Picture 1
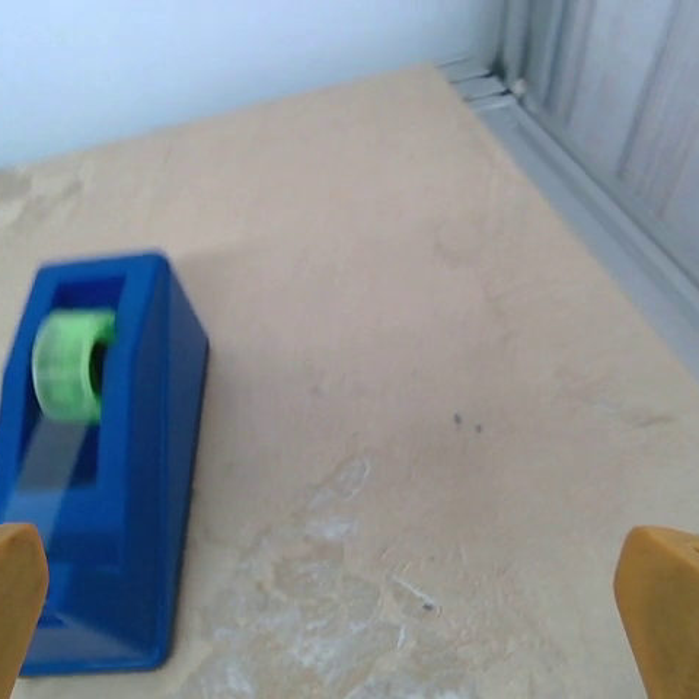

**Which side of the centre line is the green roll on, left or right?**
left

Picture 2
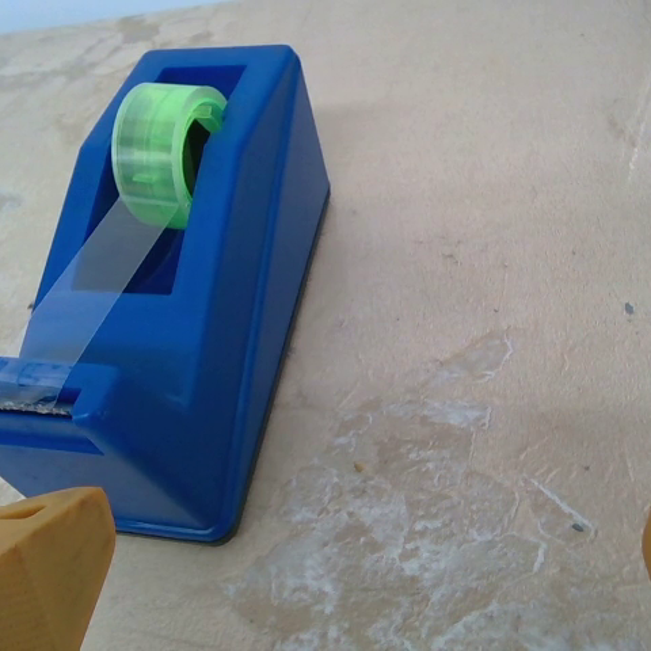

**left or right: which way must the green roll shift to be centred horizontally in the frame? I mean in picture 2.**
right

